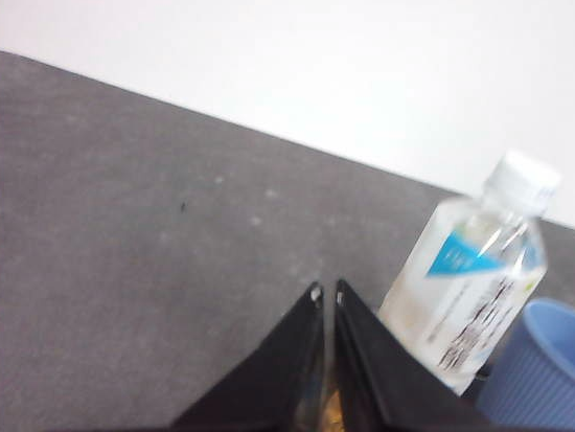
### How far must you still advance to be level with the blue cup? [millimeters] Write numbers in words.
one hundred twenty-two millimetres

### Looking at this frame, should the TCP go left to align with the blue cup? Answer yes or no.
no

